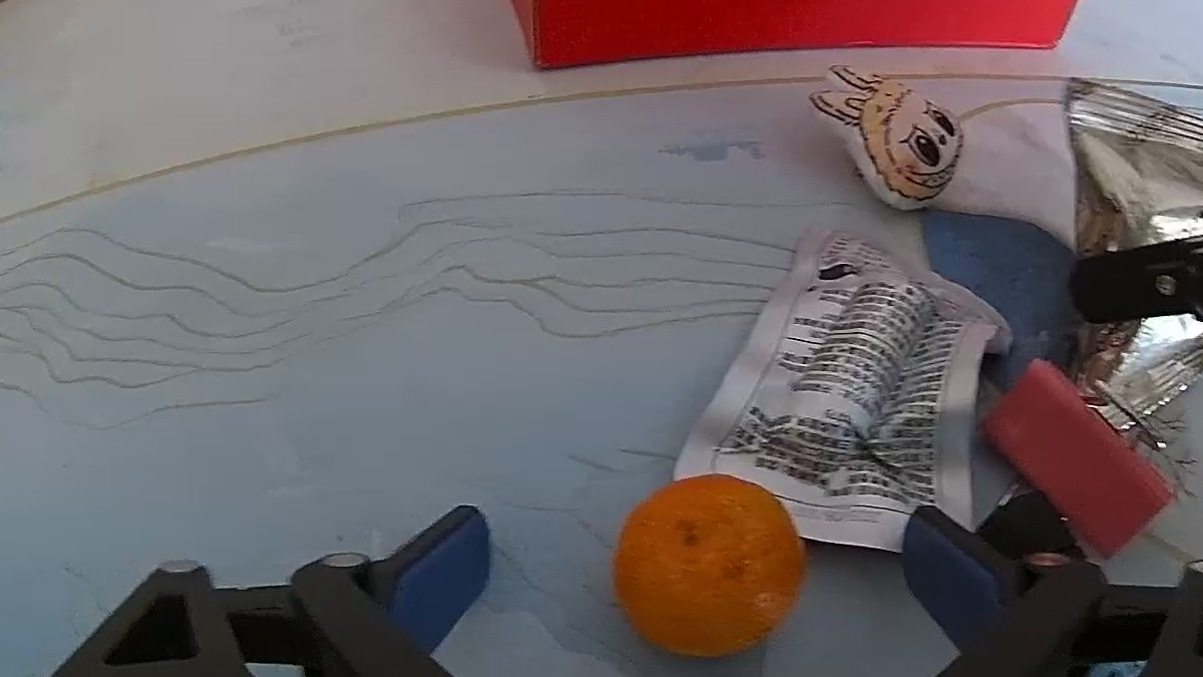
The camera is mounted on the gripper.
Query: distance camera the red block
(A) 16.4 cm
(B) 32.2 cm
Result: A
Query: Estimate depth: the packet.
(A) 3.6 cm
(B) 10.5 cm
(C) 6.2 cm
(D) 17.9 cm
Result: D
Query: Would the orange go between two walls 6 cm apart?
(A) No
(B) Yes
Result: B
Query: Please report the distance between the lens and the printed white sachet.
(A) 7.3 cm
(B) 11.2 cm
(C) 17.3 cm
Result: C
Query: What length does the small plush toy have?
(A) 5.3 cm
(B) 9.9 cm
Result: A
